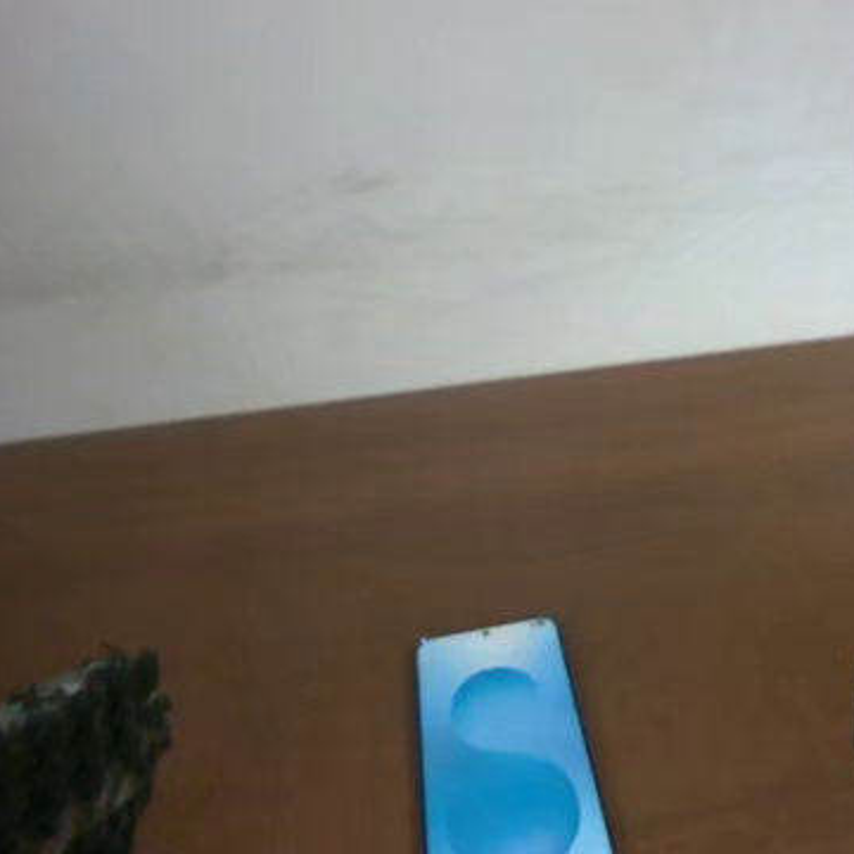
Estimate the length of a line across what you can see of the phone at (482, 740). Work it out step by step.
Actual size ≈ 7.2 cm
Edges: (422, 744), (581, 735)
Apparent size = sqrt((581 - 422)^2 + (744 - 735)^2) = 159 px
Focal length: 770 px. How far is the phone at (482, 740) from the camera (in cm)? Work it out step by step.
Depth = focal length * actual size / apparent size = 770 * 7.2 / 159 = 34.9 cm
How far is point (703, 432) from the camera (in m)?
0.543
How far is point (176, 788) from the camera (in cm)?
34.5
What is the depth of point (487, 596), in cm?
42.8
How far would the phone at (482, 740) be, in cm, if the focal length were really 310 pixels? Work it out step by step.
Depth = focal length * actual size / apparent size = 310 * 7.2 / 159 = 14.0 cm
